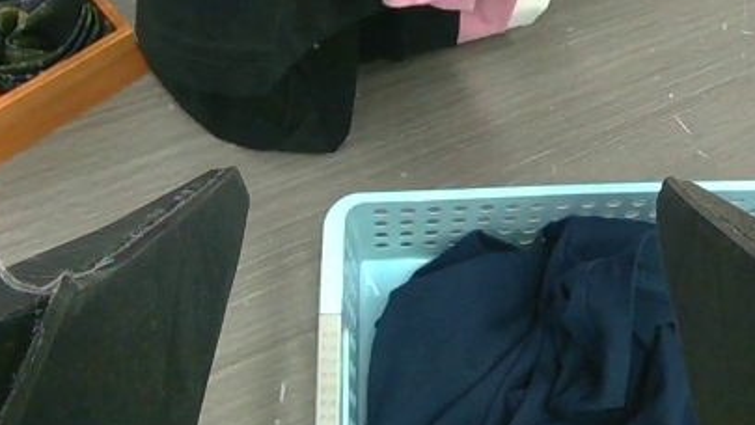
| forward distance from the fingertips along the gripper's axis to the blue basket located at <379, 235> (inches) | 5.2 |
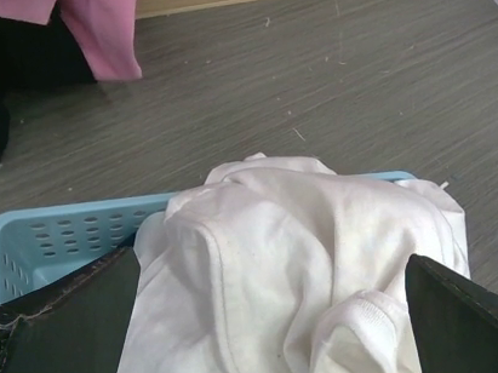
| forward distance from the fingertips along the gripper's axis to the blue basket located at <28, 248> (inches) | 3.5 |
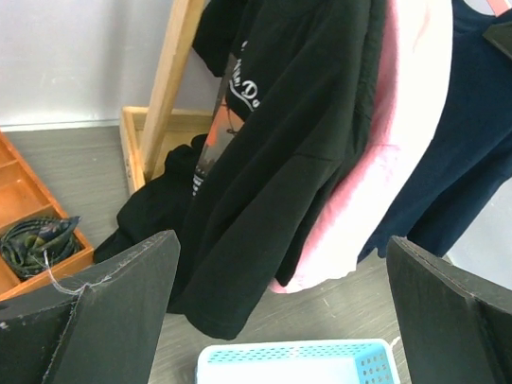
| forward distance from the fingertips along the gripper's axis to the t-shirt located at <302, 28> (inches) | 8.7 |
